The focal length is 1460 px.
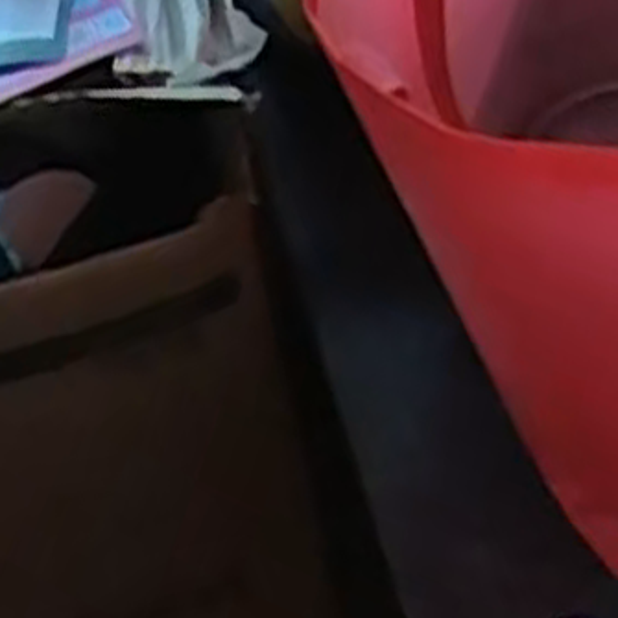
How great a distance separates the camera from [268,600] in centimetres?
105.2

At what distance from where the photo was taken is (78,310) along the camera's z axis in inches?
25.68

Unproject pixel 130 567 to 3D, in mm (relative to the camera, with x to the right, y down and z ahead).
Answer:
(-114, 166, 951)

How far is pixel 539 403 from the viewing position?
1.837 ft

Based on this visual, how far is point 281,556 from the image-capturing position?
1003 millimetres

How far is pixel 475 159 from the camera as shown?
45.9cm

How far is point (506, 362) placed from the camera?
555 mm

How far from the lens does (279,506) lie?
93.8 cm

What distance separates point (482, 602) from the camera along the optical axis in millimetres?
649

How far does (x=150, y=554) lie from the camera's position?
3.102 ft

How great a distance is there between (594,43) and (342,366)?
0.859 ft

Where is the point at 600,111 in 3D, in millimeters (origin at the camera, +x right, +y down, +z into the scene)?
(152, -103, 755)

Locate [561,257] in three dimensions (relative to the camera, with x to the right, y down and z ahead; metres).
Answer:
(0.082, -0.017, 0.472)
